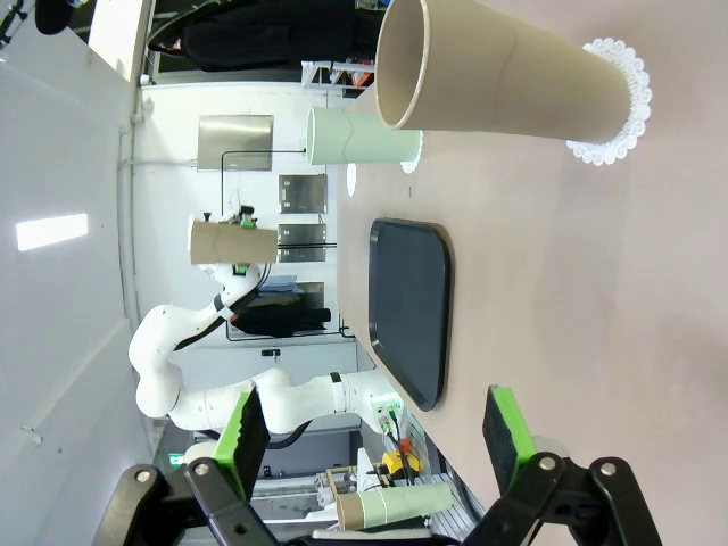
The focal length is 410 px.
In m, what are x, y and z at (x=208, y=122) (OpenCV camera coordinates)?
(-1.666, -1.670, 3.825)

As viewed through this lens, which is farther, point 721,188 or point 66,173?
point 66,173

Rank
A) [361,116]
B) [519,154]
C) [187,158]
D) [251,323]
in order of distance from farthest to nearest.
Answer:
[251,323] → [187,158] → [361,116] → [519,154]

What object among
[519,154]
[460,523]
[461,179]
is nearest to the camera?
[519,154]

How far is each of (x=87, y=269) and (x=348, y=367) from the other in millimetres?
3002

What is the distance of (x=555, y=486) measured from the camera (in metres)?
0.084

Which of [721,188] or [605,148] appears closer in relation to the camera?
[721,188]

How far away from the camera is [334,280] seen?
450.1 cm

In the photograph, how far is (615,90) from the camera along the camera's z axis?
212mm

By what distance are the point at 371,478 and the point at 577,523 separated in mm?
1294

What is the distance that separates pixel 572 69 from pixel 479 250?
25.7cm

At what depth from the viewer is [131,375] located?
12.056ft

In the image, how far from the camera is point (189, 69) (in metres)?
3.654

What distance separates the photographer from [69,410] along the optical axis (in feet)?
7.656

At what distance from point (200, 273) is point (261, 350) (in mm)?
1068

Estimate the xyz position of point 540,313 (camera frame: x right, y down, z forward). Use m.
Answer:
(0.148, 0.025, 0.337)

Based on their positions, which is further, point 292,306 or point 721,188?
point 292,306

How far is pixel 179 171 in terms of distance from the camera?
150.69 inches

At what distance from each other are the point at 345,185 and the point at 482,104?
2.964 ft

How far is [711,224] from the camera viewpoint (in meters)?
0.173

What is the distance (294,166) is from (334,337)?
1.924m

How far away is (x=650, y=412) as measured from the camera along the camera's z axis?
21.8 cm

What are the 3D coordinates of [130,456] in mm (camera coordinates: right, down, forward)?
(-2398, 1727, 3397)
